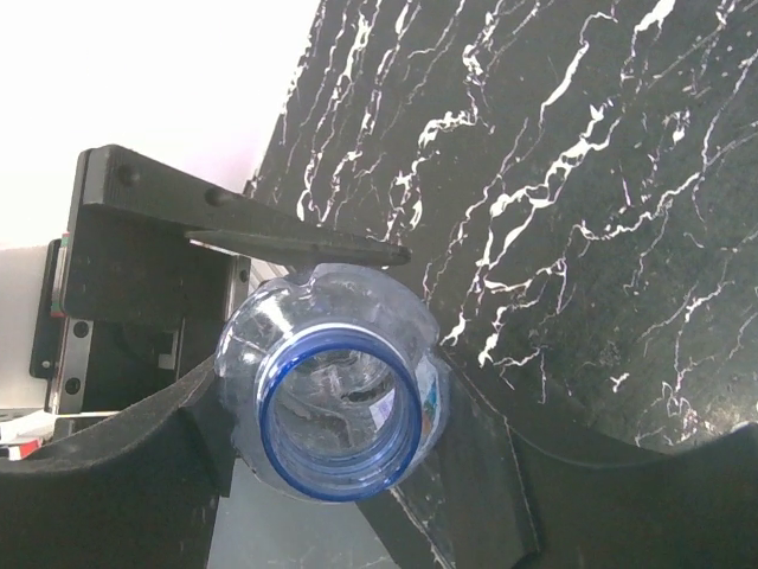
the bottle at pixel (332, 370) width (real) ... 5 cm
